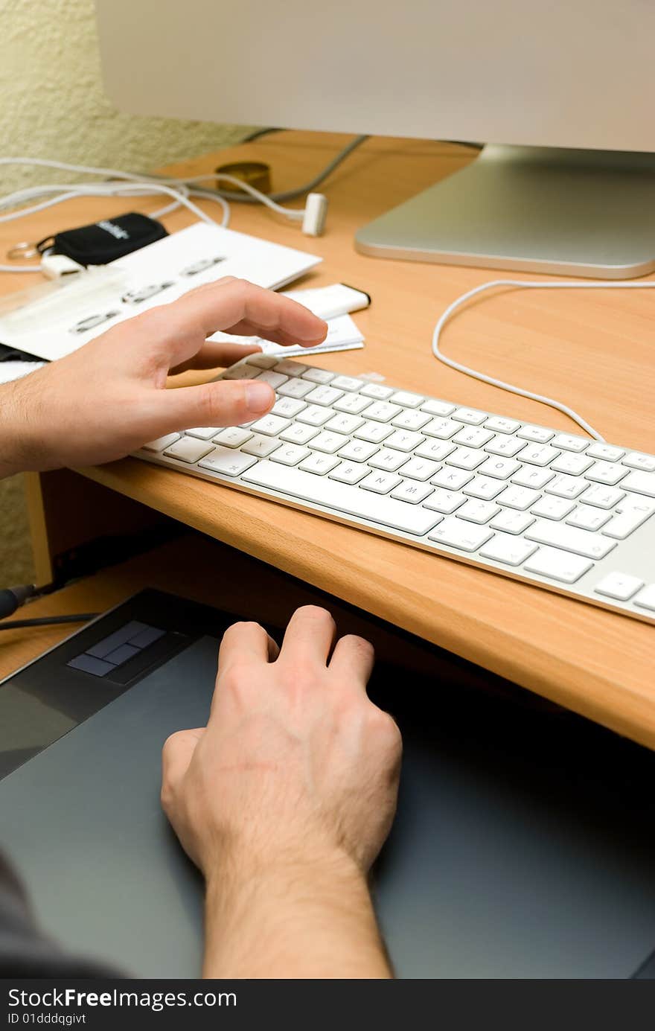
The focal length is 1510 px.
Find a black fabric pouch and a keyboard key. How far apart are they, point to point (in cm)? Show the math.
Black fabric pouch: at (106, 240), depth ≈ 95.7 cm
Keyboard key: at (344, 498), depth ≈ 64.9 cm
Gap in the image plane ≈ 22.3 cm
Depth gap = 95.7 − 64.9 = 30.8 cm
Distance = √(gap in the image plane² + depth gap²) = √(22.3² + 30.8²) = 38.0 cm
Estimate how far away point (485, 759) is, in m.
0.66
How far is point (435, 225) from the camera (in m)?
0.93
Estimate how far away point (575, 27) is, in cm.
80.8
